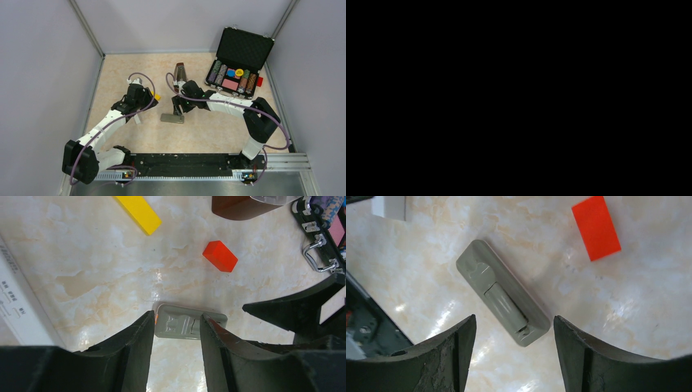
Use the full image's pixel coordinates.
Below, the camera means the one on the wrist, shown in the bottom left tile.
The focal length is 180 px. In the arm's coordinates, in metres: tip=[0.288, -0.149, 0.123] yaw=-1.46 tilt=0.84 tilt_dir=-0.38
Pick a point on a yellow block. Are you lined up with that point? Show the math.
Yellow block: pixel (139, 212)
Where the gripper would land if lowered vertically: (139, 296)
Error right in the image ≈ -0.002 m
Error up in the image ≈ 0.107 m
Image right, in the arm's axes = (cos(yaw), sin(yaw)) = (cos(-1.46), sin(-1.46)) = (0.111, -0.994)
Image up, in the arm's axes = (-sin(yaw), cos(yaw)) = (0.994, 0.111)
Move = error right * image right + error up * image up = -0.002 * (0.111, -0.994) + 0.107 * (0.994, 0.111) = (0.106, 0.014) m
Target = tip + move = (0.288, -0.149) + (0.106, 0.014) = (0.394, -0.135) m
Length of the move = sqrt(0.106^2 + 0.014^2) = 0.107 m
Lined up (within 0.02 m)? 0.107 >= 0.02, so no
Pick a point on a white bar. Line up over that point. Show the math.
White bar: pixel (20, 314)
Where the gripper would land if lowered vertically: (139, 296)
Error right in the image ≈ -0.123 m
Error up in the image ≈ -0.003 m
Image right, in the arm's axes = (cos(yaw), sin(yaw)) = (cos(-1.46), sin(-1.46)) = (0.111, -0.994)
Image up, in the arm's axes = (-sin(yaw), cos(yaw)) = (0.994, 0.111)
Move = error right * image right + error up * image up = -0.123 * (0.111, -0.994) + (-0.003) * (0.994, 0.111) = (-0.017, 0.122) m
Target = tip + move = (0.288, -0.149) + (-0.017, 0.122) = (0.271, -0.027) m
Length of the move = sqrt((-0.017)^2 + 0.122^2) = 0.123 m
Lined up before the move (within 0.02 m)? 0.123 >= 0.02, so no
